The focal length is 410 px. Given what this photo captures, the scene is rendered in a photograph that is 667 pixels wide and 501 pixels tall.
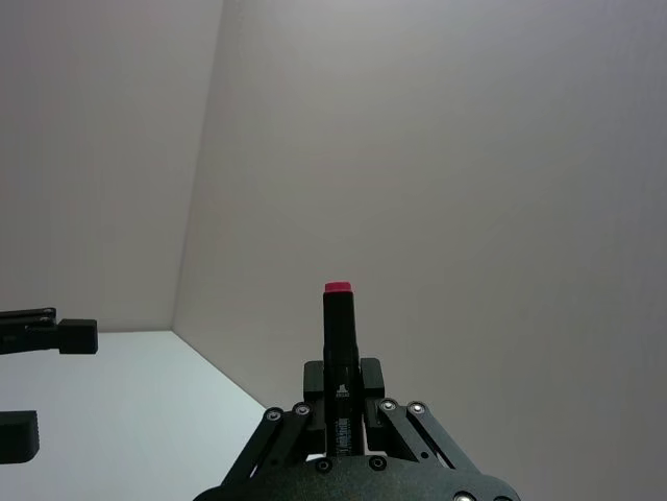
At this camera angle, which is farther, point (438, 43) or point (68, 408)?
point (68, 408)

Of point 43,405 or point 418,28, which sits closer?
point 418,28

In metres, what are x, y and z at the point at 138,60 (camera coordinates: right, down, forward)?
(-0.339, -0.336, 0.717)

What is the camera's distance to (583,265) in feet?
1.043

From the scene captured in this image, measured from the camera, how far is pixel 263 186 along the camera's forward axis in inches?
26.01

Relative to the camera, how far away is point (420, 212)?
436 mm

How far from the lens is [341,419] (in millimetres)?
154

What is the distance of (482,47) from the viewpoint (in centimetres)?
39.5

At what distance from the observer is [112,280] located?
2.559ft

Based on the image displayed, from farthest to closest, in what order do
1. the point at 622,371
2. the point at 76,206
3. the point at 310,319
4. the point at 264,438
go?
the point at 76,206
the point at 310,319
the point at 622,371
the point at 264,438

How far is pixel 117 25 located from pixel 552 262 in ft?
2.460

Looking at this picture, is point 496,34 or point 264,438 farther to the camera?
point 496,34

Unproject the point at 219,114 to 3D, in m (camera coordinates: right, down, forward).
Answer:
(-0.217, -0.266, 0.797)

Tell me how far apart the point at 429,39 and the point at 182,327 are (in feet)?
2.320

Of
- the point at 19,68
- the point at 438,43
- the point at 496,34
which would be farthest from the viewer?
the point at 19,68

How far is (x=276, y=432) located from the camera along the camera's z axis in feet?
0.474

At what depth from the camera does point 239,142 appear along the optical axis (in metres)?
0.728

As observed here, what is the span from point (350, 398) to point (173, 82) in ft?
2.547

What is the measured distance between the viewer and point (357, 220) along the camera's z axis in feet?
1.653

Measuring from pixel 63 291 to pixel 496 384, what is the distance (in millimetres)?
725

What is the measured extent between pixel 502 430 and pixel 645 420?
107 mm

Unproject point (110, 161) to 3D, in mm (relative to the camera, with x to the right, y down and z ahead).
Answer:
(-392, -160, 727)

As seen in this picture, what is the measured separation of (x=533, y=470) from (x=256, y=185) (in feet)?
1.739
